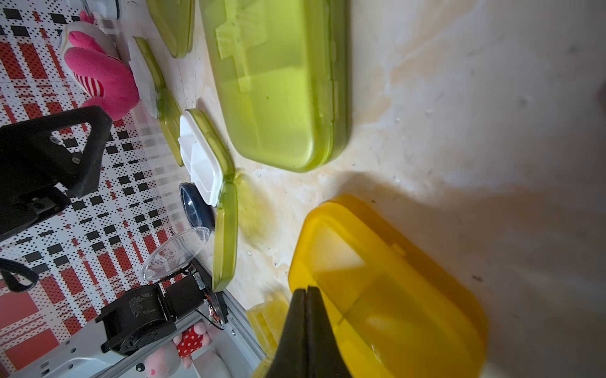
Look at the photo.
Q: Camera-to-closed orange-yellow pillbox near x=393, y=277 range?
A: 6.8 cm
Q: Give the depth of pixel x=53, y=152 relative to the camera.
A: 17.9 cm
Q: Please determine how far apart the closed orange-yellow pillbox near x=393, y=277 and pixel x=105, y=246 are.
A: 78.0 cm
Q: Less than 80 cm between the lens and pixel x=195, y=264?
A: yes
